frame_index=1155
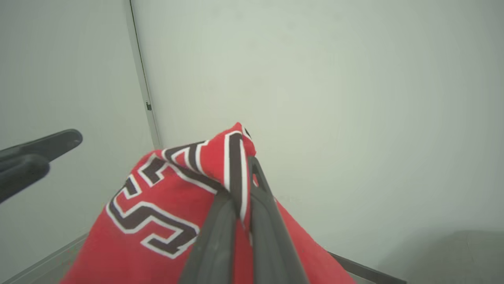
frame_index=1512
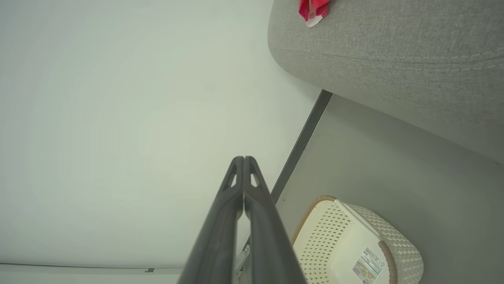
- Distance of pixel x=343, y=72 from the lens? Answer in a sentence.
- Looking through the camera, pixel x=343, y=72 is about 0.242 meters away.
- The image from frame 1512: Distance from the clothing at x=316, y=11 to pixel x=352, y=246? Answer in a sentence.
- In the real scene, pixel x=352, y=246 and the clothing at x=316, y=11 are separated by 0.542 meters, point to point.
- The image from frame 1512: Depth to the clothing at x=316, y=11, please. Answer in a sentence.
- The depth of the clothing at x=316, y=11 is 0.225 meters.
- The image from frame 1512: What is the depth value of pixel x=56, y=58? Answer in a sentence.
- Seen from the camera, pixel x=56, y=58 lies at a depth of 0.437 meters.
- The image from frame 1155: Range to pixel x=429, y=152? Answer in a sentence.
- Pixel x=429, y=152 has a depth from the camera of 0.392 meters.
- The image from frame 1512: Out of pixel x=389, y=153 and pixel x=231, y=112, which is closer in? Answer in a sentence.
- Measured from the camera, the closer of pixel x=389, y=153 and pixel x=231, y=112 is pixel x=389, y=153.
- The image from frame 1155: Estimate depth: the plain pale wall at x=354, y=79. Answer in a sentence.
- Relative to the camera, the plain pale wall at x=354, y=79 sits at a depth of 0.426 meters.
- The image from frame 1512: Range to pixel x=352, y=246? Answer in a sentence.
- The distance between the lens and pixel x=352, y=246 is 0.510 meters.
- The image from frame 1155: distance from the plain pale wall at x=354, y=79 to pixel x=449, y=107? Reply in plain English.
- Straight-line distance, the plain pale wall at x=354, y=79 to pixel x=449, y=107: 0.187 meters.
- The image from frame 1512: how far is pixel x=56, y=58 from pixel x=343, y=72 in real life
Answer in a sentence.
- As the crow flies, pixel x=343, y=72 to pixel x=56, y=58 is 0.637 meters.
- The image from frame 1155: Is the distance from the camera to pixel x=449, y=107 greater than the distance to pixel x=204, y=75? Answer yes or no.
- no
